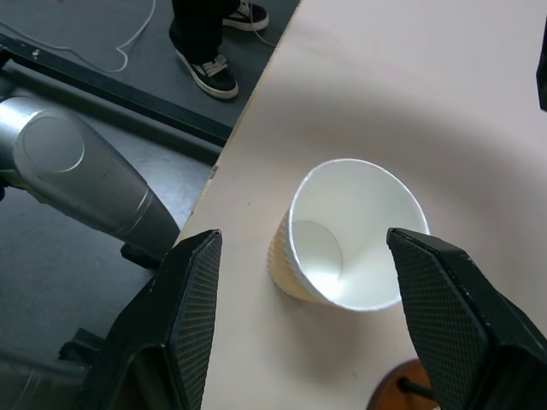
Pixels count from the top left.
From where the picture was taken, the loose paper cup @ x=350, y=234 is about 23 centimeters away.
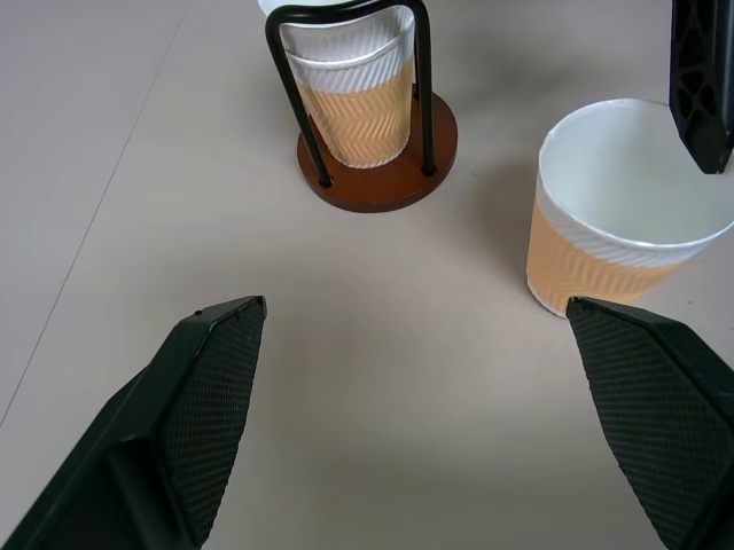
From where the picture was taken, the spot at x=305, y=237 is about 28 centimeters away.
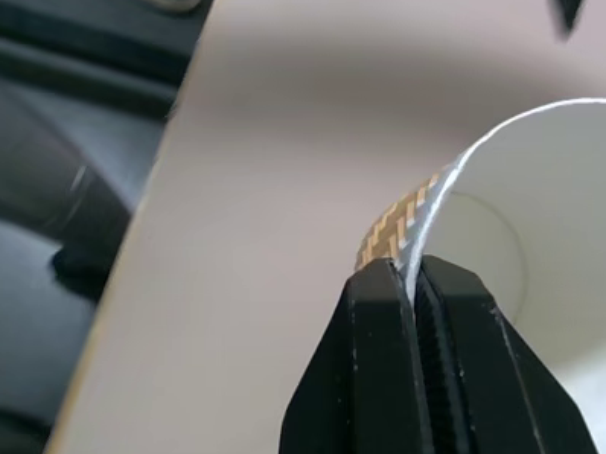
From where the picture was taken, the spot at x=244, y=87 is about 36 centimeters away.
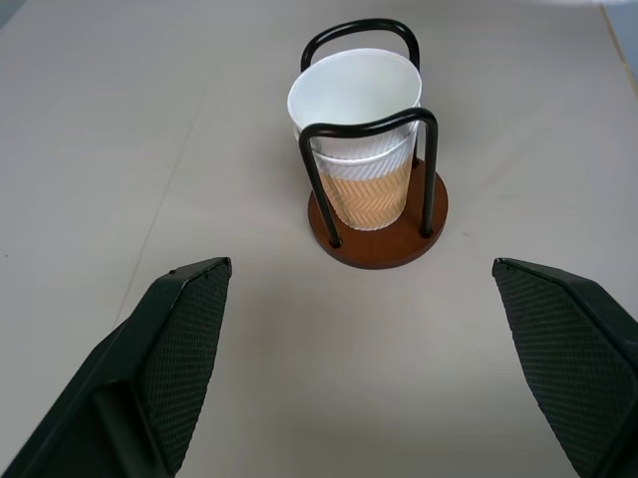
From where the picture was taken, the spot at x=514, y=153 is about 30 centimeters away.
